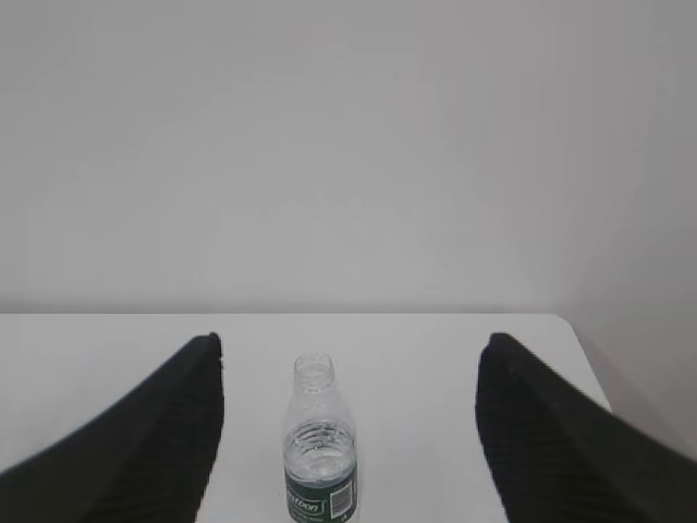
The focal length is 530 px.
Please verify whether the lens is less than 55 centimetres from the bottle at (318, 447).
Yes.
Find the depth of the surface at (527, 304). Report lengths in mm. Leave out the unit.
708
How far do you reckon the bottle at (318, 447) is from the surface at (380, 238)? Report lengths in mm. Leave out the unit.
309
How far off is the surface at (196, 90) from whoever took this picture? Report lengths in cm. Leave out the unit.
58.4
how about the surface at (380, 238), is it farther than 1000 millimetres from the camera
No.
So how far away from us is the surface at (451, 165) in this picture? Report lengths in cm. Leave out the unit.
61.2
